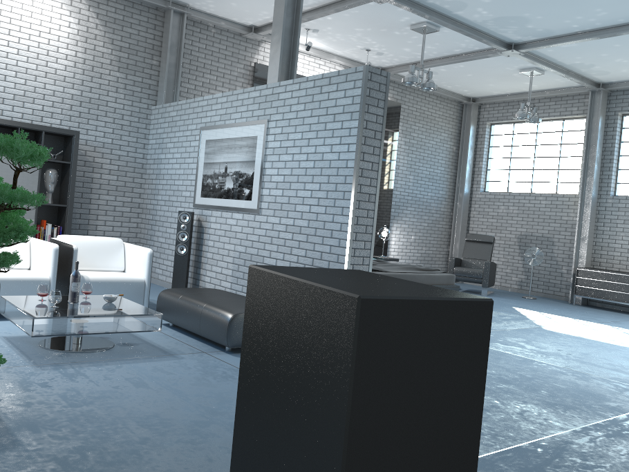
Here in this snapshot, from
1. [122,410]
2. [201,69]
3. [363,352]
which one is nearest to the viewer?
[363,352]

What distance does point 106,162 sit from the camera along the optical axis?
854 centimetres

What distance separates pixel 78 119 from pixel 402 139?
6.34 m

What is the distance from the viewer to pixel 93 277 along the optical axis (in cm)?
568

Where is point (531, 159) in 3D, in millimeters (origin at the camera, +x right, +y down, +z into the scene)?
(4425, -1548, 12418)

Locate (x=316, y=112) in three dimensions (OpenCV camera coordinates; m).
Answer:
(0.02, -1.20, 5.91)

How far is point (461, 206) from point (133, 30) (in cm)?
769

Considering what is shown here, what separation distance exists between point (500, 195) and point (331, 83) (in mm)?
7921

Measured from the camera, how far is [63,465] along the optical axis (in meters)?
2.54

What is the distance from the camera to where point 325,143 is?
5.78m

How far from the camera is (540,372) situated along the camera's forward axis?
16.8ft

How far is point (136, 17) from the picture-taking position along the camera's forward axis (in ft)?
28.3

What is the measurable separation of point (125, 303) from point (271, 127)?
2.58 metres

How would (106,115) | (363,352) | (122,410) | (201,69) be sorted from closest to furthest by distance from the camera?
(363,352) → (122,410) → (106,115) → (201,69)

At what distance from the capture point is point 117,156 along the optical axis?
8639 millimetres

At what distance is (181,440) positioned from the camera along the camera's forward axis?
115 inches

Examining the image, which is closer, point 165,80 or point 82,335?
point 82,335

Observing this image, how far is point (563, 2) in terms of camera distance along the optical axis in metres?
7.38

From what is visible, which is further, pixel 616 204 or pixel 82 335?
pixel 616 204

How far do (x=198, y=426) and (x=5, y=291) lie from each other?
2952mm

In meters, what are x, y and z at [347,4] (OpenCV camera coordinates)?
(0.42, -2.99, 7.87)

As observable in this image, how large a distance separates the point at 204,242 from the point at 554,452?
5.07m
